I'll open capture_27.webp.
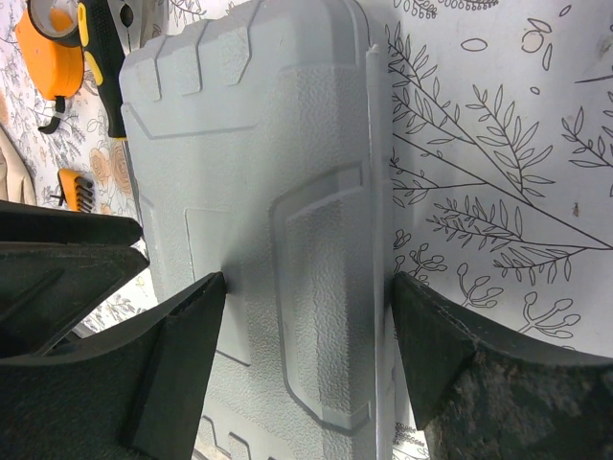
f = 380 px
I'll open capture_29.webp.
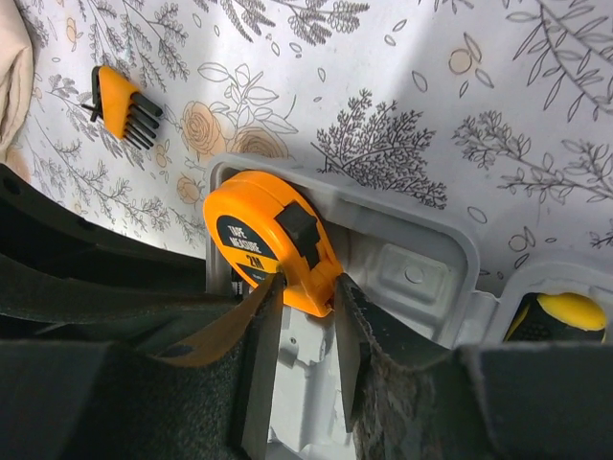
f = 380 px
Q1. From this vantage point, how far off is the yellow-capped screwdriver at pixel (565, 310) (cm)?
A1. 11 centimetres

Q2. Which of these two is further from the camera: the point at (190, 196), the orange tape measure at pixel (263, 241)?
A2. The point at (190, 196)

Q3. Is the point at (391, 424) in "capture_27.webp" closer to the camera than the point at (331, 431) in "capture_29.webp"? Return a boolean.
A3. True

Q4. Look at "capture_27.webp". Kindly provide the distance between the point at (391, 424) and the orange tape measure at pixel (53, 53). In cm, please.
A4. 31 centimetres

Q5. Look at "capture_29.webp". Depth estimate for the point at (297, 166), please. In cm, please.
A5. 16 centimetres

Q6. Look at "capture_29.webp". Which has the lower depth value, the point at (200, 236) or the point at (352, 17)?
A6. The point at (352, 17)

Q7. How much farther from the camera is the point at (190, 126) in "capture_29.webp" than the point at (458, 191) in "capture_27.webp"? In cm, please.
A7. 7 centimetres

